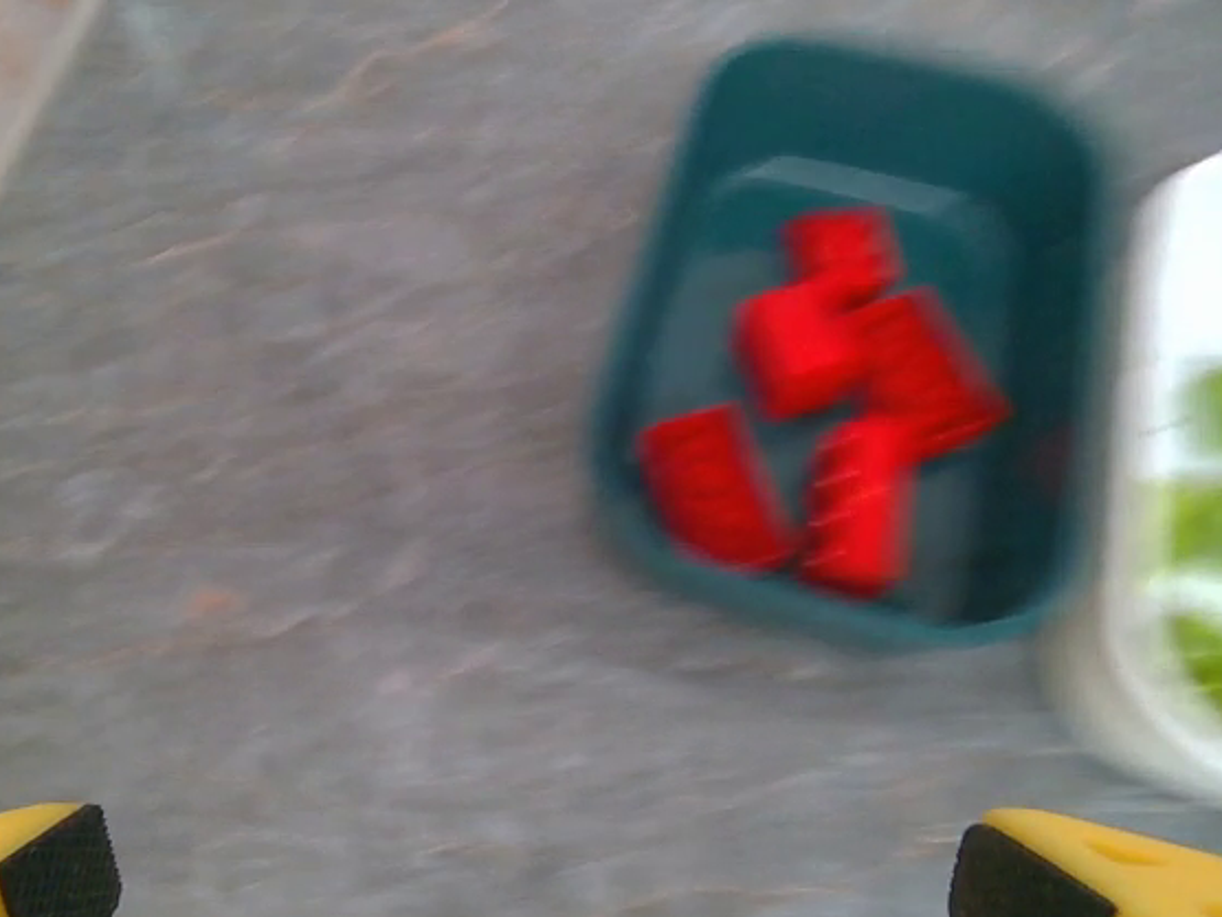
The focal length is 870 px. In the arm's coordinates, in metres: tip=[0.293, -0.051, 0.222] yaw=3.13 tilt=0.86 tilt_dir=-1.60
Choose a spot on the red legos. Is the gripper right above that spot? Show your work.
Red legos: pixel (860, 495)
Where the gripper would land: (528, 884)
Gap right in the picture ≈ 0.119 m
Gap up in the picture ≈ 0.127 m
Picture right, in the arm's axes = (cos(yaw), sin(yaw)) = (cos(3.13), sin(3.13)) = (-1.000, 0.012)
Picture up, in the arm's axes = (-sin(yaw), cos(yaw)) = (-0.012, -1.000)
Move = gap right × picture right + gap up × picture up = 0.119 × (-1.000, 0.012) + 0.127 × (-0.012, -1.000) = (-0.121, -0.126) m
Target = tip + move = (0.293, -0.051) + (-0.121, -0.126) = (0.172, -0.177) m
Distance to move = √((-0.121)² + (-0.126)²) = 0.175 m
Lined up (within 0.02 m)? 0.175 ≥ 0.02, so no
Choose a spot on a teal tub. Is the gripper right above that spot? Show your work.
Teal tub: pixel (711, 133)
Where the gripper would land: (528, 884)
Gap right in the picture ≈ 0.078 m
Gap up in the picture ≈ 0.292 m
Picture right, in the arm's axes = (cos(yaw), sin(yaw)) = (cos(3.13), sin(3.13)) = (-1.000, 0.012)
Picture up, in the arm's axes = (-sin(yaw), cos(yaw)) = (-0.012, -1.000)
Move = gap right × picture right + gap up × picture up = 0.078 × (-1.000, 0.012) + 0.292 × (-0.012, -1.000) = (-0.082, -0.291) m
Target = tip + move = (0.293, -0.051) + (-0.082, -0.291) = (0.211, -0.342) m
Distance to move = √((-0.082)² + (-0.291)²) = 0.302 m
Lined up (within 0.02 m)? 0.302 ≥ 0.02, so no
